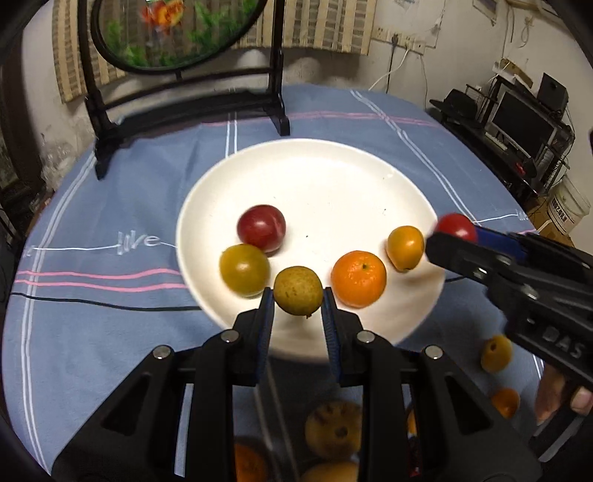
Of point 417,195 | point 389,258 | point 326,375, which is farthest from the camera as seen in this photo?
point 417,195

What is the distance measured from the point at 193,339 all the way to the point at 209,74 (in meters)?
0.382

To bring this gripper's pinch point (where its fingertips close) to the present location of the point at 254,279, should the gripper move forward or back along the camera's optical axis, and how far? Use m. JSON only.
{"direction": "forward", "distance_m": 0.026}

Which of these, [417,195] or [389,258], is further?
[417,195]

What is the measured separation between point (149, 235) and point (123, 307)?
7.7cm

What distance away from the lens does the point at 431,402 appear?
4.4 cm

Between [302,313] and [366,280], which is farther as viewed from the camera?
[366,280]

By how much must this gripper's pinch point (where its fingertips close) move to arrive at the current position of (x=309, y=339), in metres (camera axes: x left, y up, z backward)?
(-0.009, -0.040, -0.020)

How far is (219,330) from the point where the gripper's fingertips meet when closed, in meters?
0.071

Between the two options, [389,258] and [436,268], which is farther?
[389,258]

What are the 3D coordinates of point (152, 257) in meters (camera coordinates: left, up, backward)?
(0.132, -0.021, -0.179)

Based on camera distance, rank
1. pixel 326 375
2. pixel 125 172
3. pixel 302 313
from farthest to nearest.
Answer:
pixel 125 172 > pixel 326 375 > pixel 302 313

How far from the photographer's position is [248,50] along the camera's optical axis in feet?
2.346

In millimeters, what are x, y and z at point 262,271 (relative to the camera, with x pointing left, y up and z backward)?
(24, -26, -160)

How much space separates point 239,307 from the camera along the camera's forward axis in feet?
0.534

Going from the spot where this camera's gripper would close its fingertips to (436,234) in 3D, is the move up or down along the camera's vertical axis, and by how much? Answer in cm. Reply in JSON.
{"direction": "up", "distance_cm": 3.5}

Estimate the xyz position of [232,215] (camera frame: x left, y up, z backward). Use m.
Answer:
(0.065, 0.020, -0.224)

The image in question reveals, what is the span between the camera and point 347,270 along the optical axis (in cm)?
16.2

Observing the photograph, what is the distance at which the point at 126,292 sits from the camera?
16.6 centimetres

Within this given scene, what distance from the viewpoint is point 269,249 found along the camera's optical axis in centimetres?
18.5

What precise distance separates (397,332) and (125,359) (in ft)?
0.719

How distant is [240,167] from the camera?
0.814 ft

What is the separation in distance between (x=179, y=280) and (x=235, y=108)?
32.3 cm

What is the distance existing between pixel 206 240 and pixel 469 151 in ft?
1.858

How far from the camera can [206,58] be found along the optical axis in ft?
0.874

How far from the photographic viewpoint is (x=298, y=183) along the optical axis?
26.4 centimetres

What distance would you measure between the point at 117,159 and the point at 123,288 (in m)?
0.279
